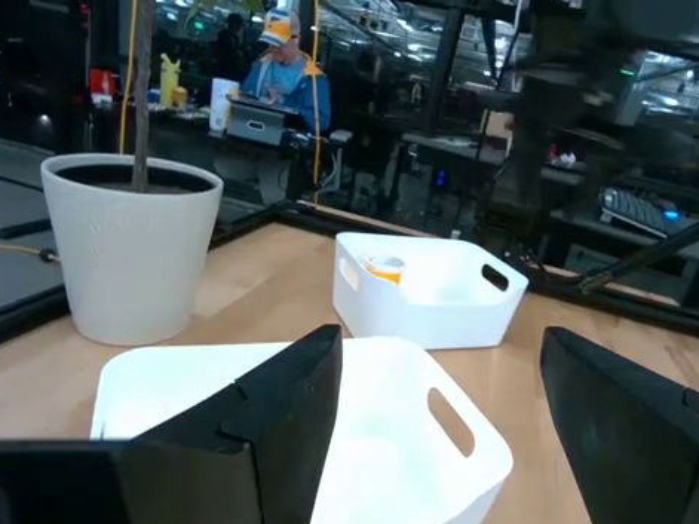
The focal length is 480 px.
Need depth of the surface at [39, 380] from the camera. 37.6 centimeters.
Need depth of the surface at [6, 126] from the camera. 367.4 centimeters.
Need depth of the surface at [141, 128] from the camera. 41.9 centimeters.
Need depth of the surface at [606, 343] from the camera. 59.3 centimeters.
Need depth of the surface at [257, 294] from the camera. 56.7 centimeters.
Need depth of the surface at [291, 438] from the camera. 7.4 centimeters.
